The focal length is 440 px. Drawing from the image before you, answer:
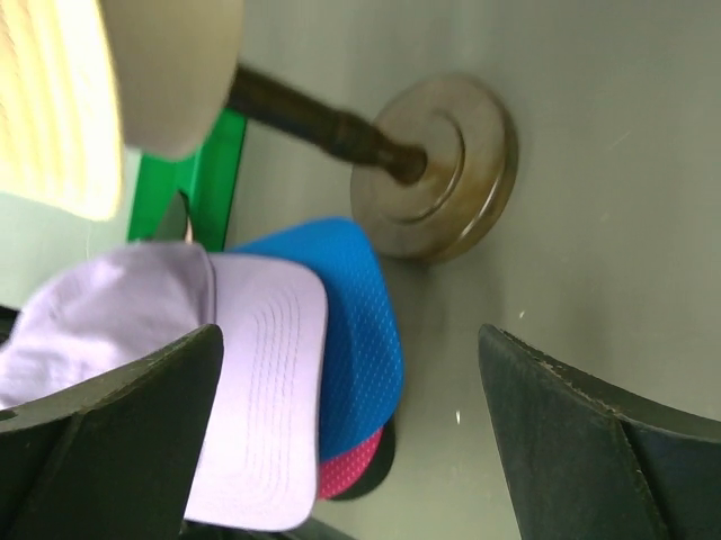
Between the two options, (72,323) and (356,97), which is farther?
(356,97)

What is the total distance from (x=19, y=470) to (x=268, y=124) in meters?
0.229

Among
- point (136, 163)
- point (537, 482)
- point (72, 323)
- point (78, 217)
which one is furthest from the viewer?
point (136, 163)

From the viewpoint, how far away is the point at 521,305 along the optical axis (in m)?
0.299

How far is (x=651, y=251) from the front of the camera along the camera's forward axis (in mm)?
248

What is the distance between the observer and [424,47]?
391 millimetres

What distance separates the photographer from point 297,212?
19.60 inches

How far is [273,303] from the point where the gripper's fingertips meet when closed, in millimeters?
110

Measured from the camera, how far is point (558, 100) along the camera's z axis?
297 mm

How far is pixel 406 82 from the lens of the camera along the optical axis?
0.401 meters

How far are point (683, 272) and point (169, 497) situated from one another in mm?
263

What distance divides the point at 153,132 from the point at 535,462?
0.636 feet

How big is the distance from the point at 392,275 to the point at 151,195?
1.776 ft

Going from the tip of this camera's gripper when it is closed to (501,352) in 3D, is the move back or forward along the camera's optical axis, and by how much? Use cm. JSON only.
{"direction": "back", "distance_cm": 2.2}

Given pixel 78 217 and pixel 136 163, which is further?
pixel 136 163

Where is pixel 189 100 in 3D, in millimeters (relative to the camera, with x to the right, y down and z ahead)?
(-74, -76, 191)

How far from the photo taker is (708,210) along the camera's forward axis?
0.760 ft

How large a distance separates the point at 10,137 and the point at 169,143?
0.242 feet

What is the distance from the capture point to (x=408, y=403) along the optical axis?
0.357m

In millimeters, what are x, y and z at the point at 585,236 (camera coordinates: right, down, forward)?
(141, -23, 275)

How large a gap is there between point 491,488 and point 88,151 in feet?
0.991

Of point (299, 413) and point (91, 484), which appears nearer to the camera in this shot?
point (91, 484)

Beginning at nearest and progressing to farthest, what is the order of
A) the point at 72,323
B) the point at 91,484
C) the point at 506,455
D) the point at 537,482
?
the point at 91,484 < the point at 537,482 < the point at 506,455 < the point at 72,323

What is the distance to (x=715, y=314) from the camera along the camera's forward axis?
0.224 metres

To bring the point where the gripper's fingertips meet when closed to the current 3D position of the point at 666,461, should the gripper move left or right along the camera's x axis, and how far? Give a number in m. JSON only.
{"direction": "right", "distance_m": 0.046}

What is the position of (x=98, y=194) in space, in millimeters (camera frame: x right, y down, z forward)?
(-98, -30, 164)

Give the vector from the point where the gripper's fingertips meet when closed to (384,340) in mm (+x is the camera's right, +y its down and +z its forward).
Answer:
(17, 16, 94)
